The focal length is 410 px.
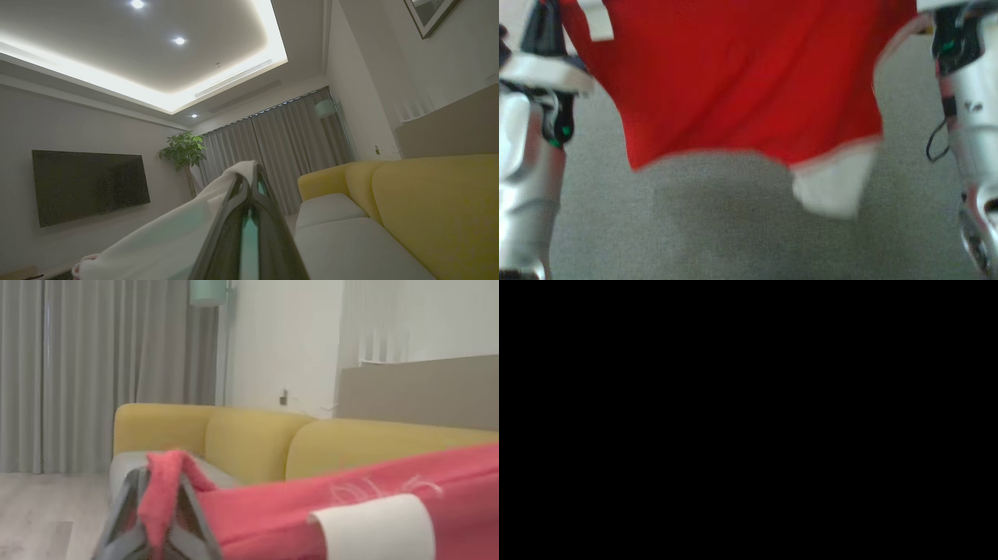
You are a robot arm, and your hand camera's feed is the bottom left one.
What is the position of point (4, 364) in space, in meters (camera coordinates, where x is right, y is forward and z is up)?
(-2.025, 3.101, 0.479)

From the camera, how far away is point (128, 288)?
3.452 meters

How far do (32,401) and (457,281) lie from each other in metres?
2.989

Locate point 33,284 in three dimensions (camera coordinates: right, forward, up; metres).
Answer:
(-1.775, 3.157, 1.140)

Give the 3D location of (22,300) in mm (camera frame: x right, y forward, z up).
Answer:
(-1864, 3131, 1016)

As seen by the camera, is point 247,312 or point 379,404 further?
point 247,312

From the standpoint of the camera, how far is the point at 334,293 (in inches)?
79.87

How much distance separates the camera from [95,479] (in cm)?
313.0

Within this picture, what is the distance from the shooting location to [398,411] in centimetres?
162.5

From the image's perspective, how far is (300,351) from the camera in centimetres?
230.6

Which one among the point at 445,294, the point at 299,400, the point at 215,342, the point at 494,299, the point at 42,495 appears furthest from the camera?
the point at 215,342

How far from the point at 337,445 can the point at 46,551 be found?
51.32 inches

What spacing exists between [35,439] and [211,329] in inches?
72.42

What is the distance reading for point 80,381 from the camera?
334.1 cm

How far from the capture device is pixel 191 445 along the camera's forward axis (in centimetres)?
272.6

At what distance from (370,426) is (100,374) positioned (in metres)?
2.636

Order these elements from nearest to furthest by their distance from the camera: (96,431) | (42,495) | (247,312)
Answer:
(42,495)
(247,312)
(96,431)

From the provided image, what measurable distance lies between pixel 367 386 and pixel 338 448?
476mm

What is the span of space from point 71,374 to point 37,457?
2.579 feet

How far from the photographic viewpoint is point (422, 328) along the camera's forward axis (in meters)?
1.911

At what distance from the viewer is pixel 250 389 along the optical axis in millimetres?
2960

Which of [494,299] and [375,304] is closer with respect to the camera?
[494,299]

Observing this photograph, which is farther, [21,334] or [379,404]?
[21,334]
